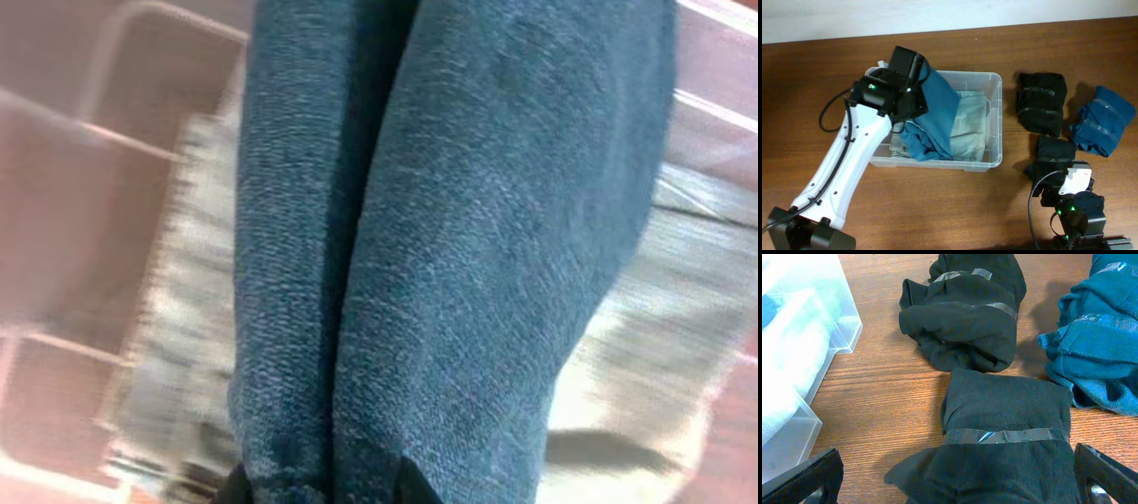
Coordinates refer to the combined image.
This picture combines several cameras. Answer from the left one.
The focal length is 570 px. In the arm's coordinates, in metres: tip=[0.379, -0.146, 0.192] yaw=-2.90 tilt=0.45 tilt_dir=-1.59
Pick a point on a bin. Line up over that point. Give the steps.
Bin: at (35, 376)
Spot straight below the gripper: (328, 490)
Error right in the picture ≈ -0.126 m
Error up in the picture ≈ -0.016 m, ignoring height (the point only appears above the landing spot because of the viewpoint)
Picture right, in the arm's axes = (cos(yaw), sin(yaw)) = (cos(-2.90), sin(-2.90)) = (-0.971, -0.239)
Picture up, in the arm's axes = (-sin(yaw), cos(yaw)) = (0.239, -0.971)
Move = error right × picture right + error up × picture up = -0.126 × (-0.971, -0.239) + (-0.016) × (0.239, -0.971) = (0.119, 0.046) m
New position = tip + move = (0.379, -0.146) + (0.119, 0.046) = (0.498, -0.100) m
Distance to move = √(0.119² + 0.046²) = 0.128 m
Lined up to begin with (within 0.02 m)? 0.128 ≥ 0.02, so no
